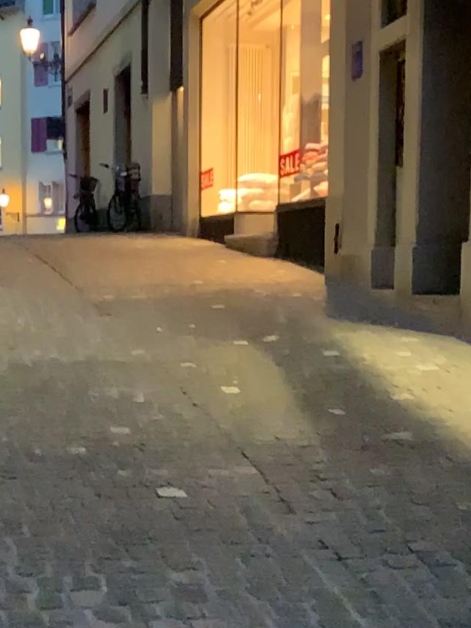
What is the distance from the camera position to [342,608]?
331 centimetres

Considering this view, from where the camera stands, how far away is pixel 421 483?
445cm

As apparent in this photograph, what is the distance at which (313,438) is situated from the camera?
16.3ft

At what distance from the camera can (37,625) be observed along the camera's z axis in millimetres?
3019

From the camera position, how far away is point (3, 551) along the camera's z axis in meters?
3.50
